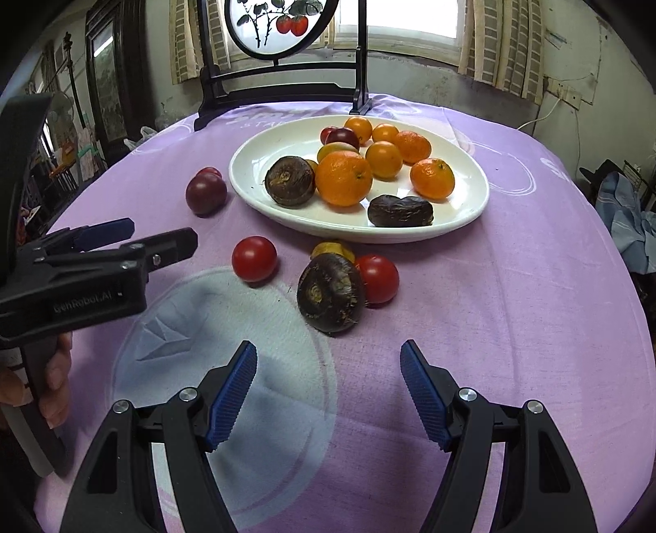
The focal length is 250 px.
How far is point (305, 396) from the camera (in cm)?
12.1
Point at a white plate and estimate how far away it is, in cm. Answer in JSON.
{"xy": [297, 137], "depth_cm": 28.5}
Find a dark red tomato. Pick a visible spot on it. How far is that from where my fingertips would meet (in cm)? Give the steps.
Where the fingertips would meet: at (331, 348), depth ≈ 12.9 cm
Dark red tomato: at (253, 256), depth ≈ 15.2 cm
Ahead = object depth - fingertip depth = 15.2 - 12.9 = 2.3 cm
Right of the fingertips ≈ -4.8 cm
Down from the fingertips ≈ -5.1 cm
Straight-line distance = √(ahead² + right² + down²) = √(2.3² + (-4.8)² + (-5.1)²) = 7.4 cm
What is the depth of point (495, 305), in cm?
14.9
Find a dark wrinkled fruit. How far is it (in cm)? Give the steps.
Position in the image: (331, 287)
Edges: (331, 253), (331, 332)
Span in pixels = 332 - 253 = 79 px
Real span ≈ 4.3 cm
Distance = focal length · real span / span in pixels = 250 · 4.3 / 79 = 13.6 cm
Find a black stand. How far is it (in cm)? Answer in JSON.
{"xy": [217, 101], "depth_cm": 43.6}
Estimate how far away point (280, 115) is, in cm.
39.7
